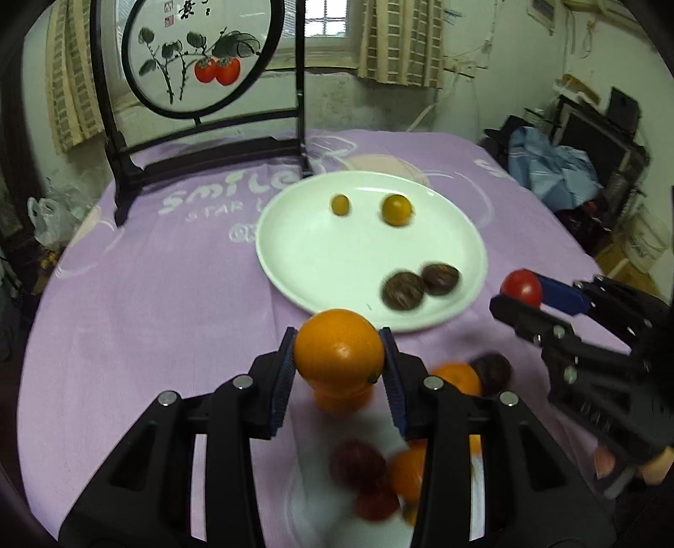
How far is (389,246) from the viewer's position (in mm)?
297

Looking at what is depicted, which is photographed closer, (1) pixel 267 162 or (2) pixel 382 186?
(2) pixel 382 186

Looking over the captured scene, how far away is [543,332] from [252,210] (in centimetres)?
33.7

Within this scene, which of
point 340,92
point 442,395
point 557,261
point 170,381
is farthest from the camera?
point 340,92

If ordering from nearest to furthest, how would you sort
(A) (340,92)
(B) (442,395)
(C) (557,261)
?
(B) (442,395) < (C) (557,261) < (A) (340,92)

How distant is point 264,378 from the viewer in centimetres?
7.9

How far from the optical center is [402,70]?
26.07 inches

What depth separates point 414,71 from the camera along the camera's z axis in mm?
694

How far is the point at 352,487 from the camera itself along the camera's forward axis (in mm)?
122

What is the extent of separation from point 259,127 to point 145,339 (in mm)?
953

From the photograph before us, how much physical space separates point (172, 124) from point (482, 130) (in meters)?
1.439

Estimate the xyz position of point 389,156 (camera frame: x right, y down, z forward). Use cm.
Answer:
(9.5, -20.2, 43.3)

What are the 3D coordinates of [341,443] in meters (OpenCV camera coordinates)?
(0.004, 0.131, 0.161)

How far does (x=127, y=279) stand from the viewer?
0.244 meters

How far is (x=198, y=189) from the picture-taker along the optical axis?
1.218 feet

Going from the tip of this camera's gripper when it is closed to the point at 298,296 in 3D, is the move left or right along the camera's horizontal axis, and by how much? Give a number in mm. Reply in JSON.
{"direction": "left", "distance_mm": 31}

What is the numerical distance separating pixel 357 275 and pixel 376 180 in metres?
0.167

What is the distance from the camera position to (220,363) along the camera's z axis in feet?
0.646

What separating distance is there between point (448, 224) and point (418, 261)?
8.0cm

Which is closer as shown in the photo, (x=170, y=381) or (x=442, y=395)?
(x=442, y=395)

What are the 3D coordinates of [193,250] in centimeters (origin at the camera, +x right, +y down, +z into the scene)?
(-17.3, -2.1, 28.0)

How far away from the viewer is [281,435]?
0.163 meters

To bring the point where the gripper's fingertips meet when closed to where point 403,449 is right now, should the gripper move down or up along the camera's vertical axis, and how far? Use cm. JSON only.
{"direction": "down", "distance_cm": 10.3}

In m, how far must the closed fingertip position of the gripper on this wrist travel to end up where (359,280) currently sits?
0.135

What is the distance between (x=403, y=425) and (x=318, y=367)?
0.126ft

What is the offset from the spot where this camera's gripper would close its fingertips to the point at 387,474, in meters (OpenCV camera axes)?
(0.035, 0.105, 0.001)

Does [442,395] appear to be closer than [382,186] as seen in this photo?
Yes
